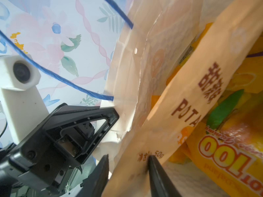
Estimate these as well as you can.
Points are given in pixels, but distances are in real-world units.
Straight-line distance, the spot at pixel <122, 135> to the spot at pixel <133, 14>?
13.4cm
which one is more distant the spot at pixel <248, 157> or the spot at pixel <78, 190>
The spot at pixel <78, 190>
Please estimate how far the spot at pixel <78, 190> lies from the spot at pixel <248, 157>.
44.3cm
